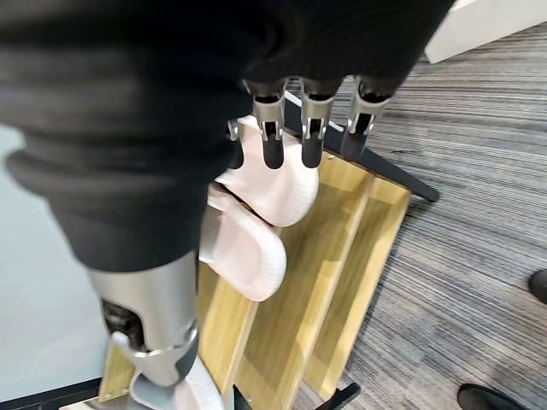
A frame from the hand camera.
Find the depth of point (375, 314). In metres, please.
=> around 0.65 m
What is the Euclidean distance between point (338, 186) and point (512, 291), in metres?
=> around 0.38 m
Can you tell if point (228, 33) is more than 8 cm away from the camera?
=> no
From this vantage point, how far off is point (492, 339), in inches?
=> around 20 in
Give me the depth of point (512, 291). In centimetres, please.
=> around 49 cm
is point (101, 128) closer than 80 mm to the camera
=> yes
